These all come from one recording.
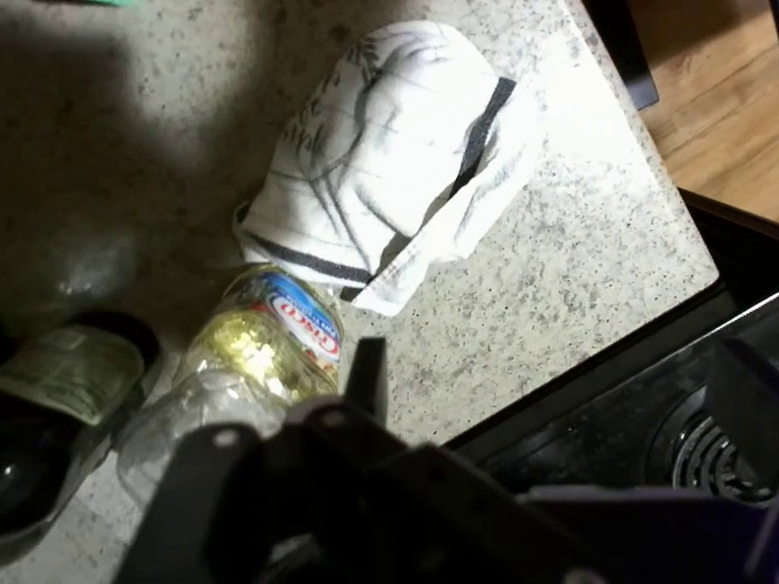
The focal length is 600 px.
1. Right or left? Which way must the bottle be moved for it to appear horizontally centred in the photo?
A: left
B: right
B
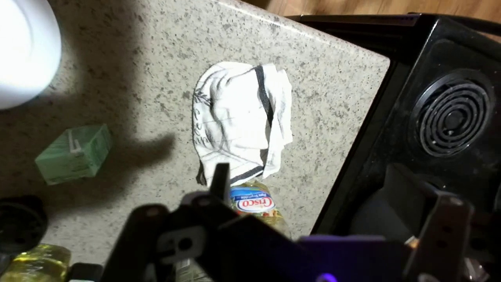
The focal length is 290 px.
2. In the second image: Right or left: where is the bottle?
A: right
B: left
B
